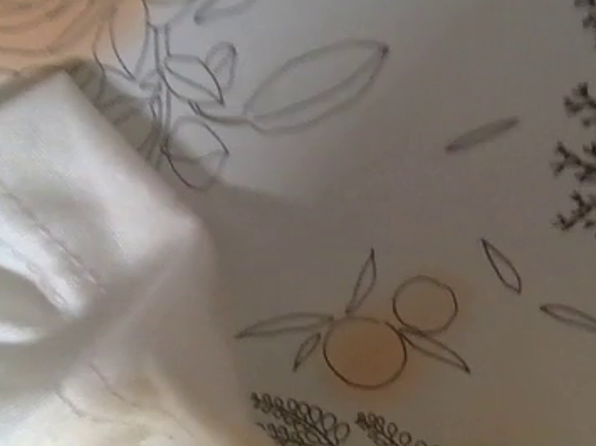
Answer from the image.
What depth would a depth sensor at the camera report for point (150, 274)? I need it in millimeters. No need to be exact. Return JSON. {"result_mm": 97}
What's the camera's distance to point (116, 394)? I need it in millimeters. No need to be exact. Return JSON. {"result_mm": 100}
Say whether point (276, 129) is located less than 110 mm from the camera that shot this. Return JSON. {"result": true}
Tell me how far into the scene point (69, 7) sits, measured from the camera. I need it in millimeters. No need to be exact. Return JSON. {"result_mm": 93}
